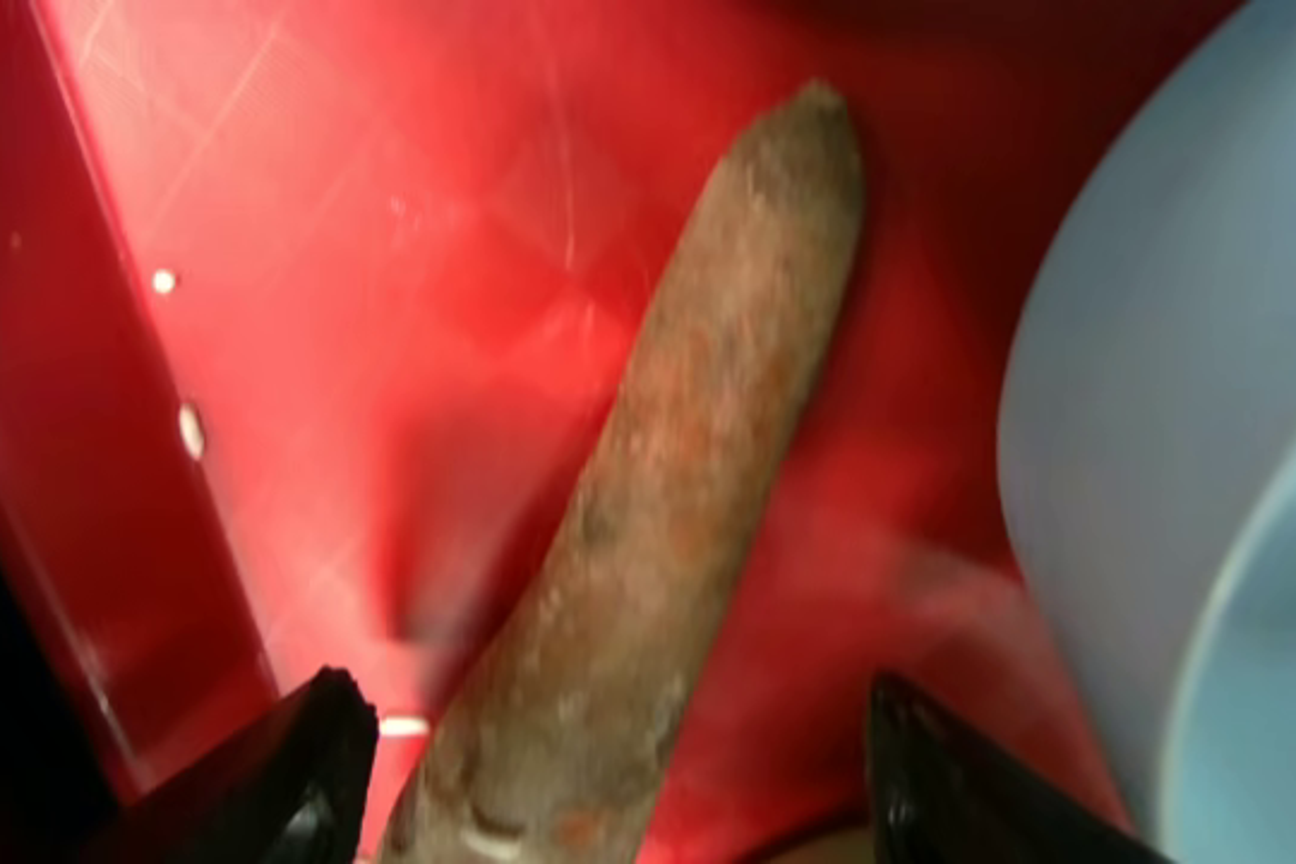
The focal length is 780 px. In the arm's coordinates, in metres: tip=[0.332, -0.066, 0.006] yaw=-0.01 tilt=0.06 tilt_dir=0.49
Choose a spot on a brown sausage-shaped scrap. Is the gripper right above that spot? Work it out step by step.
Brown sausage-shaped scrap: at (534, 788)
Going straight down, the gripper lands at: (610, 710)
Offset right in the image ≈ -0.008 m
Offset up in the image ≈ 0.002 m
Image right, in the arm's axes = (cos(yaw), sin(yaw)) = (cos(-0.01), sin(-0.01)) = (1.000, -0.010)
Image up, in the arm's axes = (-sin(yaw), cos(yaw)) = (0.010, 1.000)
Move = offset right · image right + offset up · image up = -0.008 · (1.000, -0.010) + 0.002 · (0.010, 1.000) = (-0.008, 0.002) m
Goal = tip + move = (0.332, -0.066) + (-0.008, 0.002) = (0.324, -0.064) m
Distance to move = √((-0.008)² + 0.002²) = 0.008 m
Lined up (within 0.02 m)? 0.008 < 0.02, so yes
